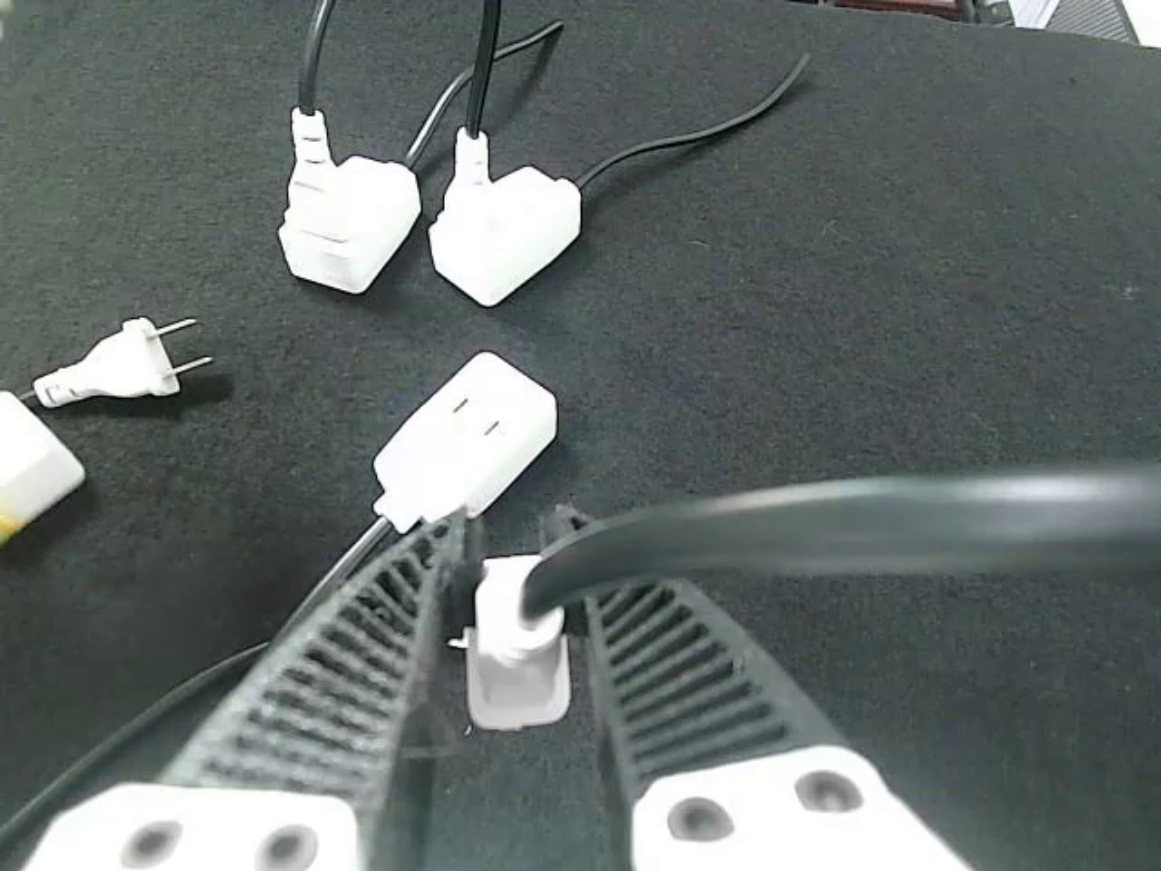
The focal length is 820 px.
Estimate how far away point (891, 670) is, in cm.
20.7
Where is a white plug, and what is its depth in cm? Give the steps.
Location: (352, 213)
Edges: (289, 197), (419, 211)
Size in the image = √((419 − 289)² + (211 − 197)²) = 131 px
True size ≈ 4.6 cm
Depth = focal length × true size / size in the image = 820 × 4.6 / 131 = 28.8 cm
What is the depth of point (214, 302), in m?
0.276
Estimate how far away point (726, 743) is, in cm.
8.3
